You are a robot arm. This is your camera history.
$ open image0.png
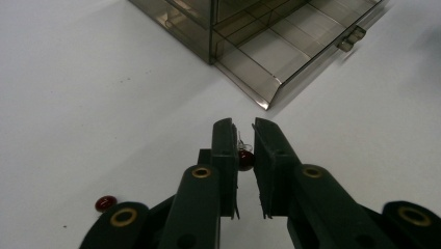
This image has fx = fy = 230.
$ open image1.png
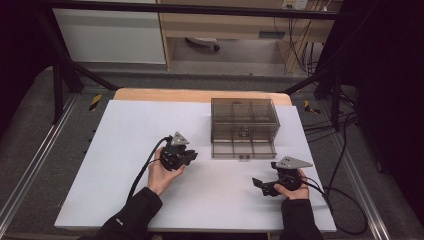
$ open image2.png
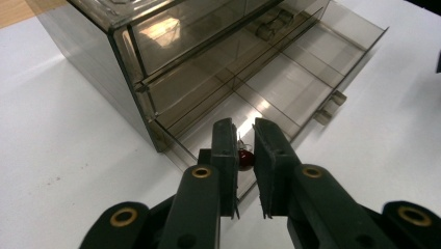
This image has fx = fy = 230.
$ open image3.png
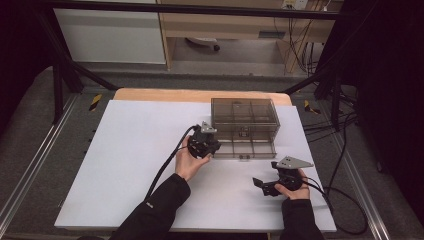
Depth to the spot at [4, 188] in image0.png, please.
The spot at [4, 188] in image0.png sits about 13.4cm away.

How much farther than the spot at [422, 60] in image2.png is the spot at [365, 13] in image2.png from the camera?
Around 3.8cm, I think.

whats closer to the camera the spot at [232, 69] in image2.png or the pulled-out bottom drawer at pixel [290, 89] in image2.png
The spot at [232, 69] in image2.png, by the look of it.

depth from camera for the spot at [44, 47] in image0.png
Estimated at 19.3cm.

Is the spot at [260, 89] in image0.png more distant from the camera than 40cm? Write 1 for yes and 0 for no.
0

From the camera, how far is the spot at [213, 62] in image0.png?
About 19.6cm from the camera.

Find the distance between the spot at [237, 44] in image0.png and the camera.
About 20.7cm.

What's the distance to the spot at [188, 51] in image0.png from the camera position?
I'd say 20.4cm.

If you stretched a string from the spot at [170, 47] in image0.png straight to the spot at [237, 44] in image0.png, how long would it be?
Around 6.2cm, point to point.

